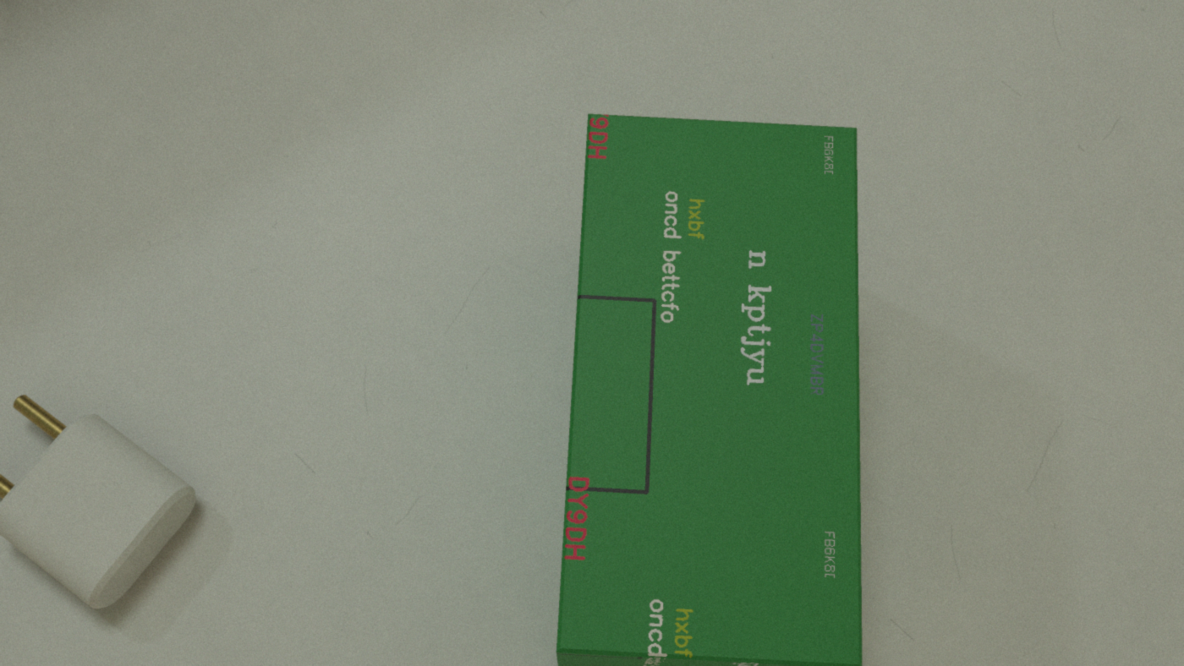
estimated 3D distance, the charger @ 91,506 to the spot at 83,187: 9.7 cm.
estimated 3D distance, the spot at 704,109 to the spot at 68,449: 19.4 cm.
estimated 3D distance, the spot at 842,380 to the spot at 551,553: 10.2 cm.
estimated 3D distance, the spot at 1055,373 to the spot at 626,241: 14.1 cm.
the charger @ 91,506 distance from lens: 33.6 cm.
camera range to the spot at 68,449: 34.0 cm.
